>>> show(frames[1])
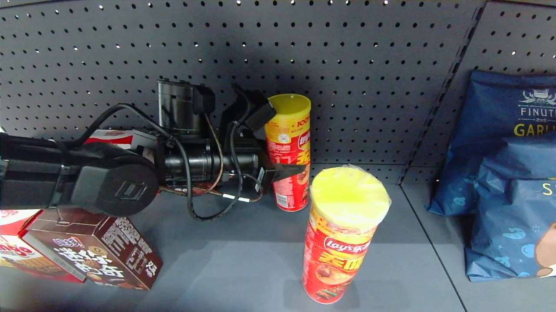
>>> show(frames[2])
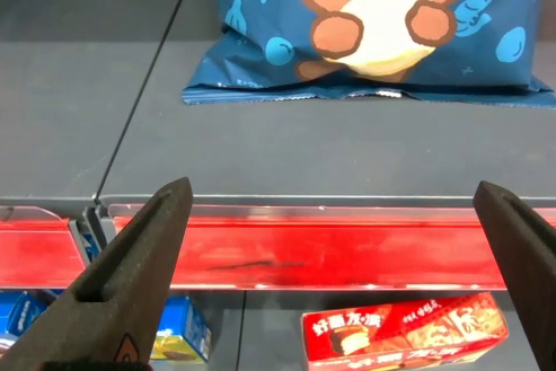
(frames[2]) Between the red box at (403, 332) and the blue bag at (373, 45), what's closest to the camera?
The blue bag sits closer.

